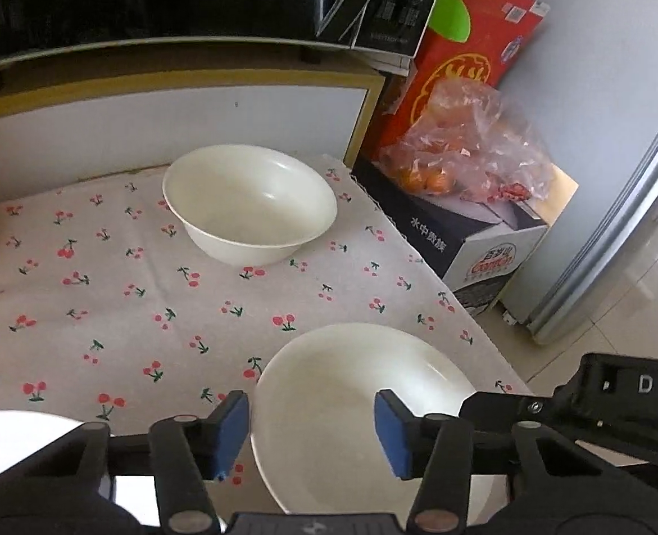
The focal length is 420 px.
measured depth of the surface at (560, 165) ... 636 mm
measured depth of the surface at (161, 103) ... 309 mm
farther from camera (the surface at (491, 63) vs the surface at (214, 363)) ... The surface at (491, 63)
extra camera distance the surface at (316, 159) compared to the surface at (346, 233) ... 64 mm
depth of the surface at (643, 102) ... 485 mm
